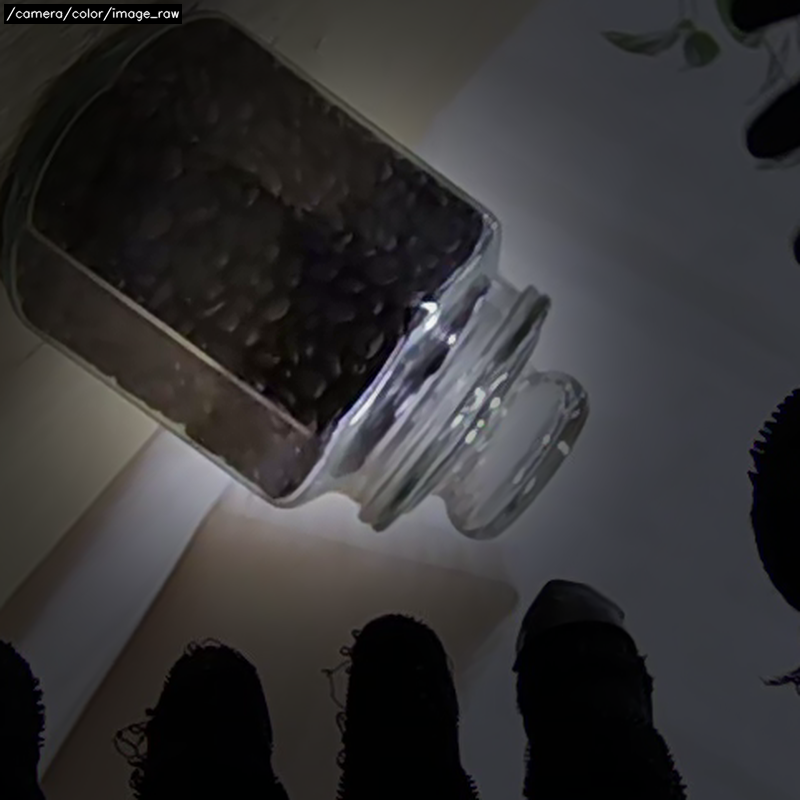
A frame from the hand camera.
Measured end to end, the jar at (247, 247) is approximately 18.3 cm.
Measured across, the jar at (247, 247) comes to 11.1 cm.
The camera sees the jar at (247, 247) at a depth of 24.5 cm.
